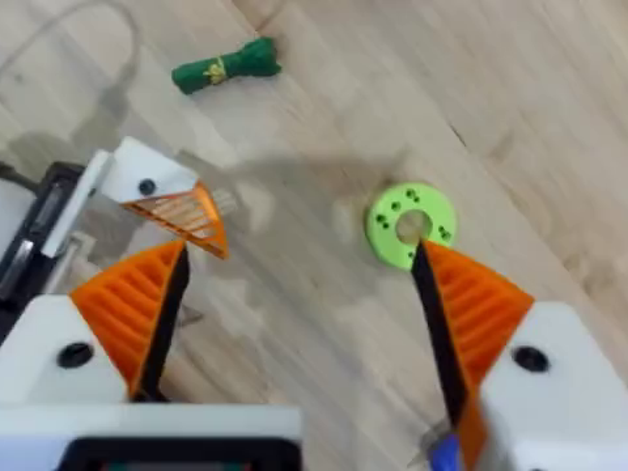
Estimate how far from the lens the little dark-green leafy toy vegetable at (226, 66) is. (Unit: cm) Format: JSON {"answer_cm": 44}
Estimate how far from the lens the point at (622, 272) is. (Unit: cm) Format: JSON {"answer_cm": 54}
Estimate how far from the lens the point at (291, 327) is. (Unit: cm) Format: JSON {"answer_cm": 50}
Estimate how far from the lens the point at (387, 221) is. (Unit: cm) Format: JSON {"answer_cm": 48}
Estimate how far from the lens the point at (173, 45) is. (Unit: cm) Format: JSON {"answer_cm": 45}
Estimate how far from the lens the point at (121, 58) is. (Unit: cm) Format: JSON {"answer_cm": 44}
